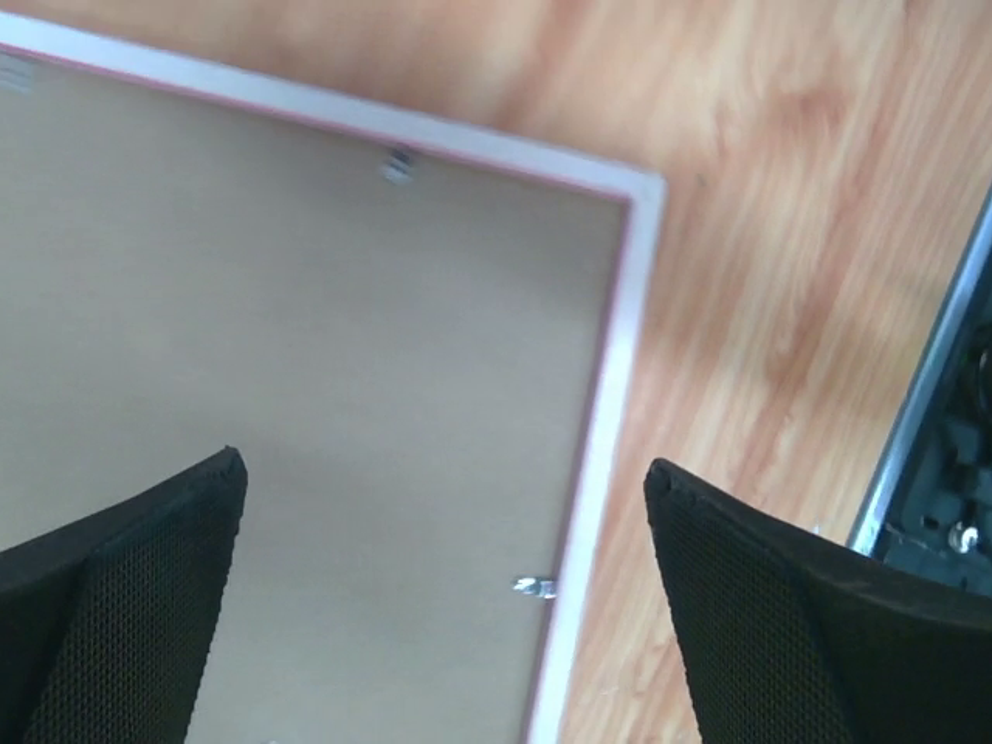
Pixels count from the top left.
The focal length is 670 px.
From the end effector fingertips to the small metal clip at (530, 586) it is 20.2 cm.
